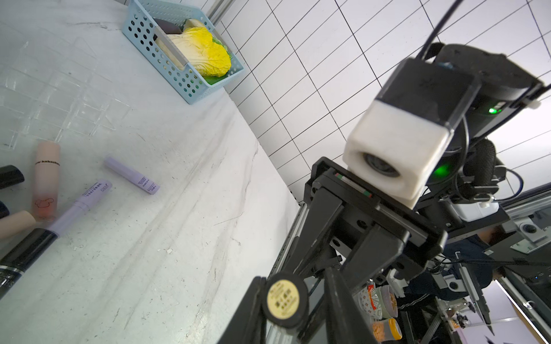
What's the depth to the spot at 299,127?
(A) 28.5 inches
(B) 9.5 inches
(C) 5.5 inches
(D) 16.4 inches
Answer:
(A)
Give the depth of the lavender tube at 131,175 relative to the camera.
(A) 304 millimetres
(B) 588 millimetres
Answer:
(A)
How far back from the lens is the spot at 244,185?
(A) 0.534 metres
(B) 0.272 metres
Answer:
(A)
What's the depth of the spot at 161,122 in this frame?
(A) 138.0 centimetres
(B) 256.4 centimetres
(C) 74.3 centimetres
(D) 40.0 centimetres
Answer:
(D)
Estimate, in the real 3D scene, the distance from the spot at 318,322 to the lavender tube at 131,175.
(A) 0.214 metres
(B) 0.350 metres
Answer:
(B)
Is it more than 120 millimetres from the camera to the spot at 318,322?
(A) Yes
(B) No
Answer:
(B)
